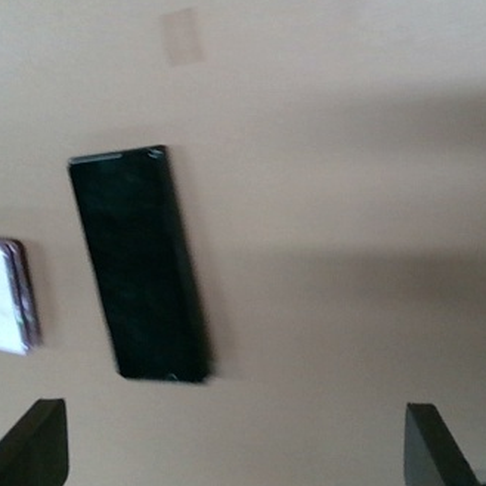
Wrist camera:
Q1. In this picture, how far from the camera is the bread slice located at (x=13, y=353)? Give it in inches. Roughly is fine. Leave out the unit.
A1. no bread slice visible

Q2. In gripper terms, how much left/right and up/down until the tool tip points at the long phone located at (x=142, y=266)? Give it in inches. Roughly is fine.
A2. 3 to the left, 0 up

